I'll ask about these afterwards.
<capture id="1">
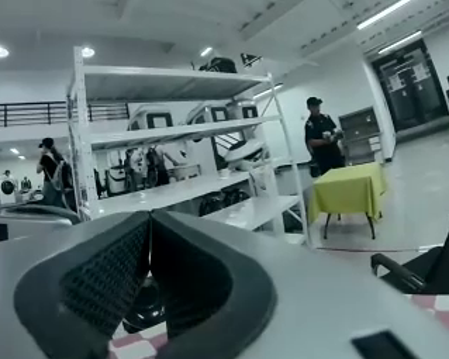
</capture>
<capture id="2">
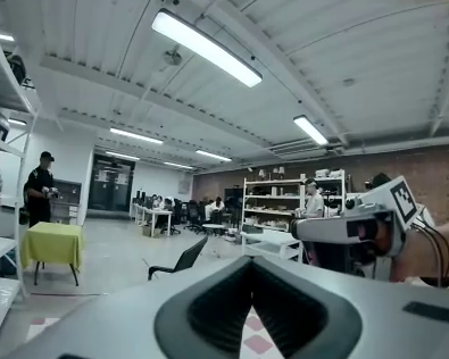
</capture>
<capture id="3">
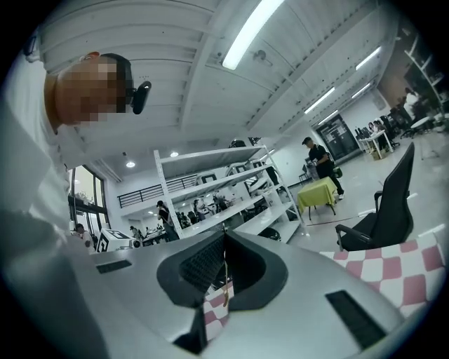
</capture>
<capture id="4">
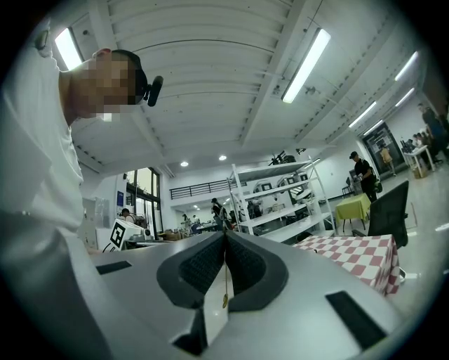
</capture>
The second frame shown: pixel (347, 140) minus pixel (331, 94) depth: 1.2m
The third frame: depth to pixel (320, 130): 4.1m
